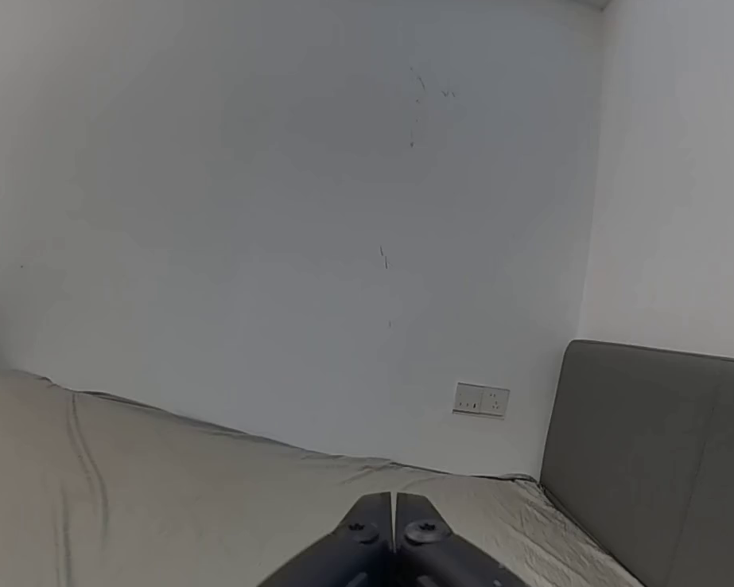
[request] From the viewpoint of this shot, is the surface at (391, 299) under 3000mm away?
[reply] yes
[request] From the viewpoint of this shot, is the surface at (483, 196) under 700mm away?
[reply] no
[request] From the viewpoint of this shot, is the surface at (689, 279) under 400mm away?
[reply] no
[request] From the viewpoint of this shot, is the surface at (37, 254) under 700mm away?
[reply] no
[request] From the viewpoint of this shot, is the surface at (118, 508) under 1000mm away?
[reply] yes
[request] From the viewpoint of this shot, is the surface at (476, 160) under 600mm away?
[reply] no
